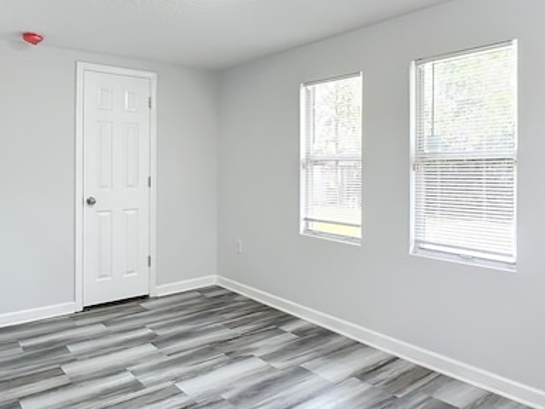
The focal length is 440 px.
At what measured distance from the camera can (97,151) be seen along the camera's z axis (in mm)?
3966

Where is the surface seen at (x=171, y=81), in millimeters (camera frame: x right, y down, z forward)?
(-1042, -1261, 4378)

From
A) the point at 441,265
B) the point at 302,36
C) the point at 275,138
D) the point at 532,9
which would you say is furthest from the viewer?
the point at 275,138

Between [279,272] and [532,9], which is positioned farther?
[279,272]

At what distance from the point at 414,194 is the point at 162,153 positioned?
2.50 meters

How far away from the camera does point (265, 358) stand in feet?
10.3

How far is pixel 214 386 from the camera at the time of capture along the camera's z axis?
8.96 ft

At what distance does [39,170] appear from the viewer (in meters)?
3.66

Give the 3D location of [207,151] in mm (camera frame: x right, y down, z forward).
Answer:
(-721, -583, 4739)

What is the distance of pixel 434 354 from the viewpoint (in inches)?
119

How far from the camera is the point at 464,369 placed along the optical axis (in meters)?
2.89

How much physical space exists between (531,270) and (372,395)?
1122 mm

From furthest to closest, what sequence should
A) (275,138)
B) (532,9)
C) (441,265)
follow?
1. (275,138)
2. (441,265)
3. (532,9)

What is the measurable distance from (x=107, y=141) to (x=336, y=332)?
261 cm

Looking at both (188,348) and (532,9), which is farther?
(188,348)

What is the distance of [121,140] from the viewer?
410cm

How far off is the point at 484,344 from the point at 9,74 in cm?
394

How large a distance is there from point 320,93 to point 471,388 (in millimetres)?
2328

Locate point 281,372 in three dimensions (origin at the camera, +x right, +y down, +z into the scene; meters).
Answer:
(0.04, 1.05, 2.94)

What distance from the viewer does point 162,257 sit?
449 cm

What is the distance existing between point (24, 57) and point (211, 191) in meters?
2.21

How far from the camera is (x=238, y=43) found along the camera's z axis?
144 inches
